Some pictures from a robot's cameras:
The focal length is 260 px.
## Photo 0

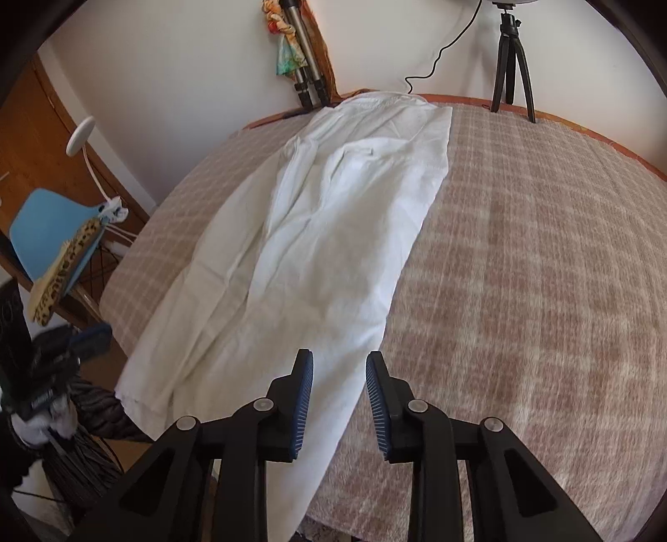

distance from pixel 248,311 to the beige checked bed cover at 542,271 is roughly 236 mm
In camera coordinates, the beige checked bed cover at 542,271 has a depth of 149 mm.
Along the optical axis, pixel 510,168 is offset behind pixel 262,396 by 65 mm.
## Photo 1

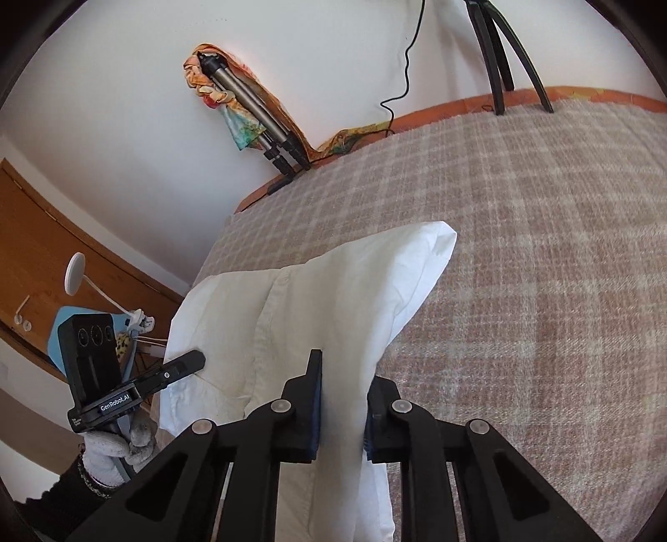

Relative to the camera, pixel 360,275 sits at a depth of 132 mm.
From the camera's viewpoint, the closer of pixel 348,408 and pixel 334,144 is pixel 348,408.
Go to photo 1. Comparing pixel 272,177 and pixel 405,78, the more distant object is pixel 272,177.
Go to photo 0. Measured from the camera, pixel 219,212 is 289 mm away.
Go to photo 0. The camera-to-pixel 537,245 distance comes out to 162 mm.
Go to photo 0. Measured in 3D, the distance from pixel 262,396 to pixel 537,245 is 239 mm.
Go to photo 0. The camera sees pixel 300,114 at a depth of 479 mm.
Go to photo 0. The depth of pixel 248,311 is 200 mm.
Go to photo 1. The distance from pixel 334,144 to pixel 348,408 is 443 mm.
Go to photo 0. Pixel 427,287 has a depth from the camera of 175 mm.
